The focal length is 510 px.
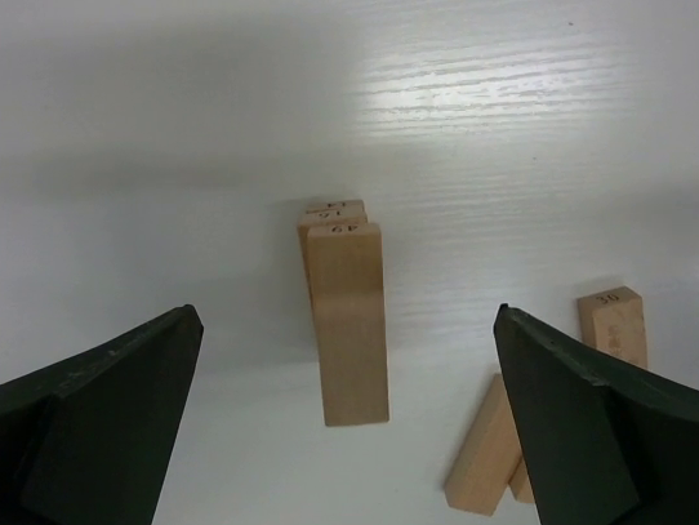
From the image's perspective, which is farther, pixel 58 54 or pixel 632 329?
pixel 632 329

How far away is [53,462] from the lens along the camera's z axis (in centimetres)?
8.3

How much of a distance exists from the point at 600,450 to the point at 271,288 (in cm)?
17.1

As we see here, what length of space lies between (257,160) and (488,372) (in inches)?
5.91

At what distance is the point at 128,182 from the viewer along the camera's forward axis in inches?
8.49

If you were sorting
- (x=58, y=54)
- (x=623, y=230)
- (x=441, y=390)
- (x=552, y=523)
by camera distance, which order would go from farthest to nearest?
1. (x=441, y=390)
2. (x=623, y=230)
3. (x=58, y=54)
4. (x=552, y=523)

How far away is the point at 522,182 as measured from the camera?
22.1cm

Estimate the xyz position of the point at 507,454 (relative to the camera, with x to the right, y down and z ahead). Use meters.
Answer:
(0.079, 0.096, 0.249)

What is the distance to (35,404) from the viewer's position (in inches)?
3.19

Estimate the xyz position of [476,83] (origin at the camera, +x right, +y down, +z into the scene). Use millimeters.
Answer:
(53, -75, 207)

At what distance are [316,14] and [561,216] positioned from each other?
137mm

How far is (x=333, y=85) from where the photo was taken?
206 millimetres

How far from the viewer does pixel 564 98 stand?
21.0 cm

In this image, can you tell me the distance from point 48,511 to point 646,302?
0.252m

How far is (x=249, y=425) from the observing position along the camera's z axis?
255 mm

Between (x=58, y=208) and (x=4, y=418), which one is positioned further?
(x=58, y=208)

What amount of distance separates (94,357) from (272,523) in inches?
8.20

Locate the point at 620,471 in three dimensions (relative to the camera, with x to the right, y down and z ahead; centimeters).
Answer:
(4.1, 3.2, 7.5)

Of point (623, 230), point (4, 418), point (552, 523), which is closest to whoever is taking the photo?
point (4, 418)

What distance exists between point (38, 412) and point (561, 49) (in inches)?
8.48

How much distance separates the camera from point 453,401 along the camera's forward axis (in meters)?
0.255

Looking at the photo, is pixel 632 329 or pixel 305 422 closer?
pixel 632 329

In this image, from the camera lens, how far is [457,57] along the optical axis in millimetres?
204
